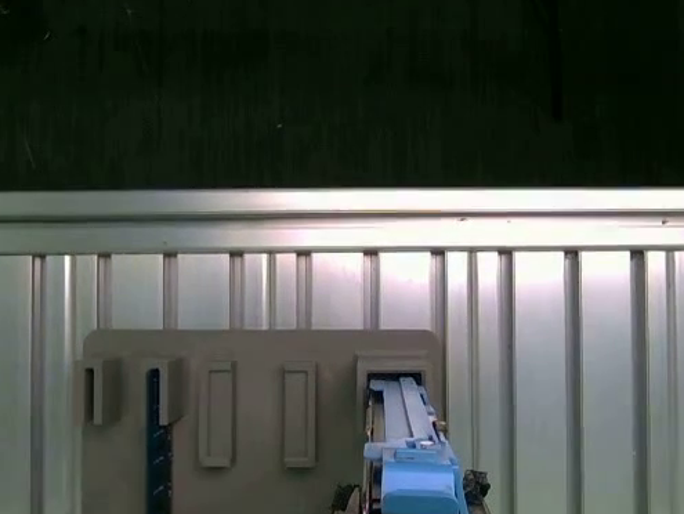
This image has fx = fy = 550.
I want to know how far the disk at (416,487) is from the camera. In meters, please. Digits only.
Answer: 0.126
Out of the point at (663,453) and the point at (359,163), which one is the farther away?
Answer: point at (359,163)
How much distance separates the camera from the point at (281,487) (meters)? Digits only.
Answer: 0.308
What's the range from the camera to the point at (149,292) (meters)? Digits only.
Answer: 0.328
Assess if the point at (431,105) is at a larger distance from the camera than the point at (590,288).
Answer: Yes.
